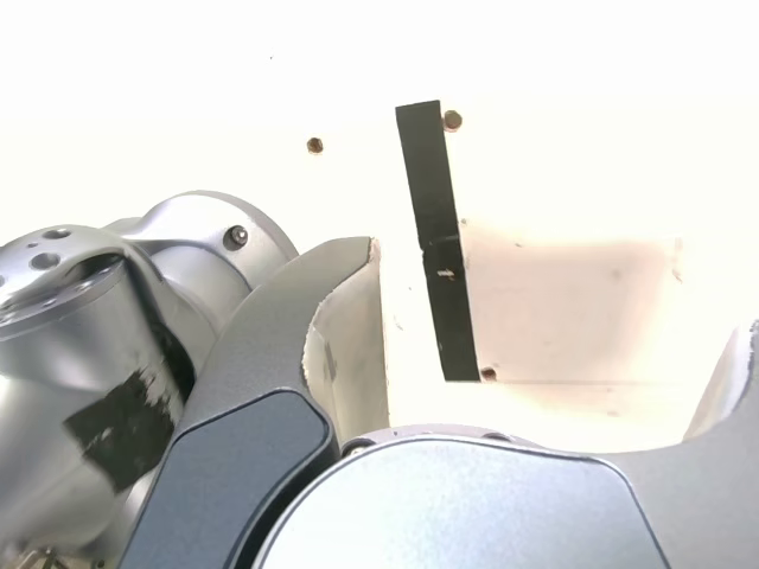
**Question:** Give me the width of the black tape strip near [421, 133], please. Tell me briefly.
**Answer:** 0.7 inches wide.

